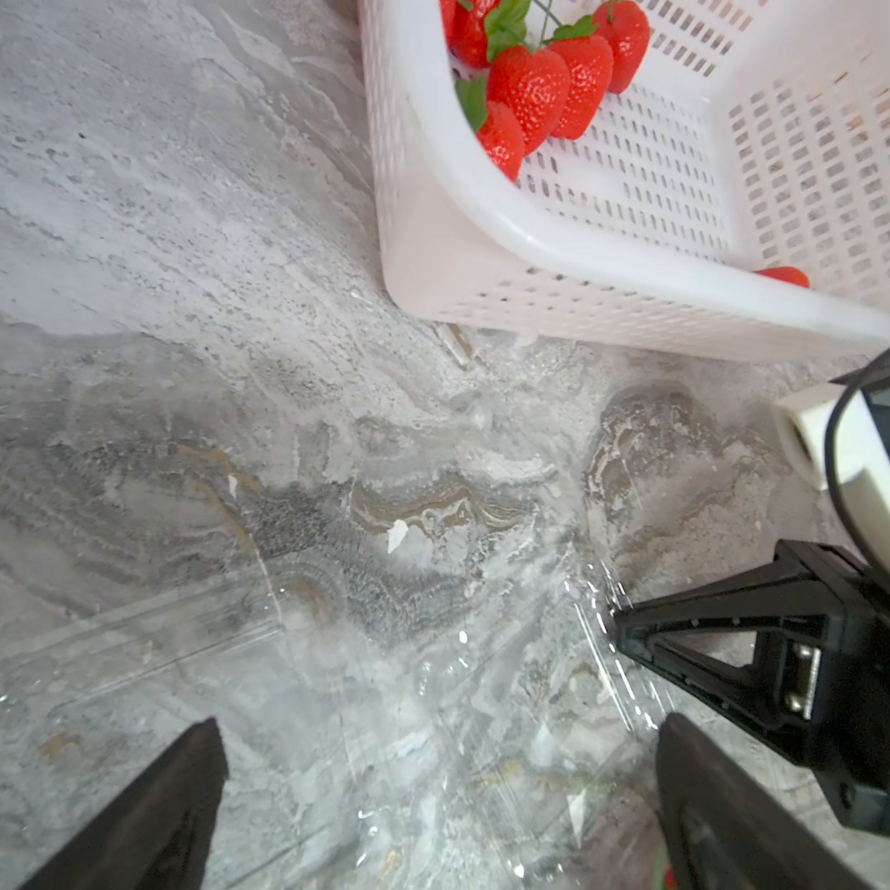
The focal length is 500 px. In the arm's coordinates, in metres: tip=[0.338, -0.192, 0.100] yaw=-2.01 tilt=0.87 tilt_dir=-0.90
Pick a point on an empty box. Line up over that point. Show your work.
Empty box: pixel (357, 693)
Where the gripper would land: (320, 683)
Gap right in the image: about 0.013 m
Gap up in the image: about -0.004 m
Image right, in the arm's axes = (cos(yaw), sin(yaw)) = (cos(-2.01), sin(-2.01)) = (-0.425, -0.905)
Image up, in the arm's axes = (-sin(yaw), cos(yaw)) = (0.905, -0.425)
Move = gap right * image right + gap up * image up = 0.013 * (-0.425, -0.905) + (-0.004) * (0.905, -0.425) = (-0.009, -0.010) m
Target = tip + move = (0.338, -0.192) + (-0.009, -0.010) = (0.329, -0.202) m
Length of the move = sqrt((-0.009)^2 + (-0.010)^2) = 0.013 m
Lined up before moving (within 0.02 m)? 0.013 < 0.02, so yes
